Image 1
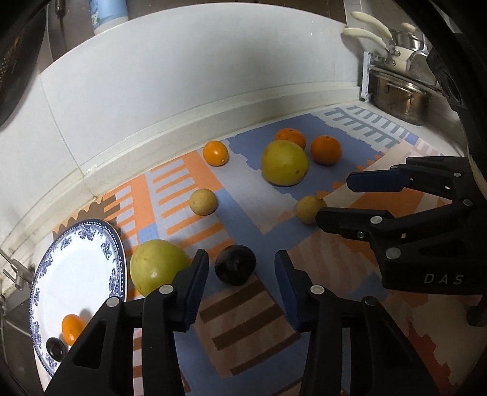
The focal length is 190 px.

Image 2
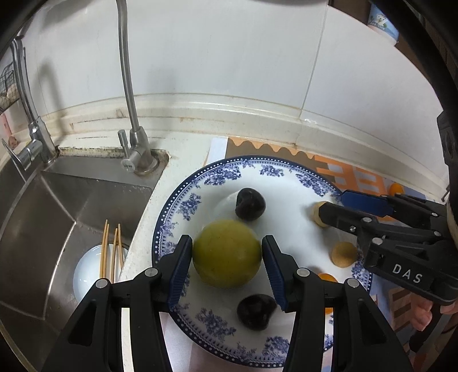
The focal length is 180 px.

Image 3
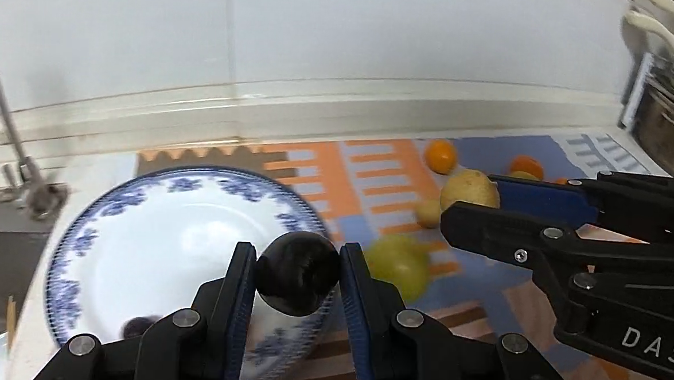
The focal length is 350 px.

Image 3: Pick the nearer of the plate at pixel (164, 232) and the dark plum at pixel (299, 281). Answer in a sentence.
Looking at the plate at pixel (164, 232) and the dark plum at pixel (299, 281), what sits nearer the lens is the dark plum.

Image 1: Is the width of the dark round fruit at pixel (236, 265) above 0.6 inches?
yes

